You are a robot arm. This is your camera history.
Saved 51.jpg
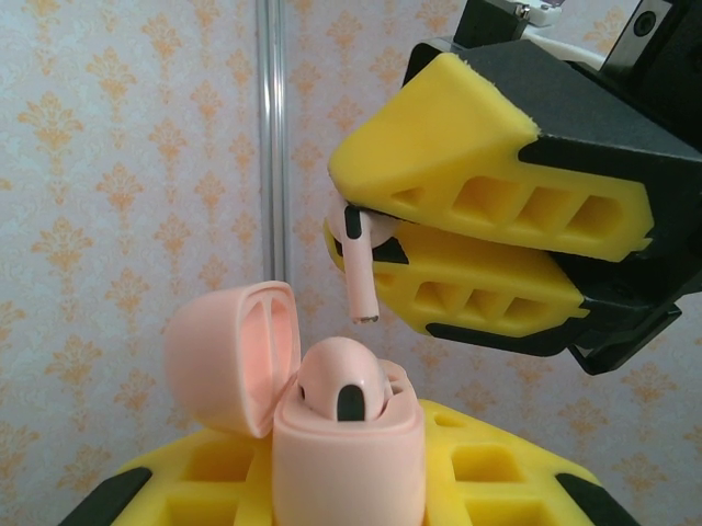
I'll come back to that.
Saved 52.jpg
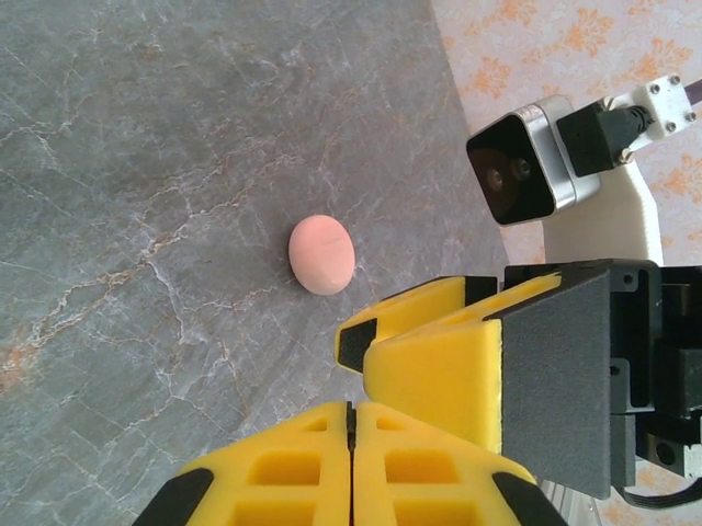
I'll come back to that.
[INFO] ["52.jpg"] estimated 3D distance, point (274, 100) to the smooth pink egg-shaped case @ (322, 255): 10.8 centimeters
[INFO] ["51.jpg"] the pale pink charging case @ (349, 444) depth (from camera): 5.0 centimeters
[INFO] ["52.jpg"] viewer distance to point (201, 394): 19.7 centimeters
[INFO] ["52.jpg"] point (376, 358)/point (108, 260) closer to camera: Point (376, 358)
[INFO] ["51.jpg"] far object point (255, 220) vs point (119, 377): Point (255, 220)
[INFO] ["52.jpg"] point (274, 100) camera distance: 27.8 centimeters
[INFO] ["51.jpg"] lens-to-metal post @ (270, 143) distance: 70.5 centimeters
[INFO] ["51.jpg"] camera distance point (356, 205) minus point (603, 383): -47.6 centimeters
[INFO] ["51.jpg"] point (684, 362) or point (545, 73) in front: Point (545, 73)
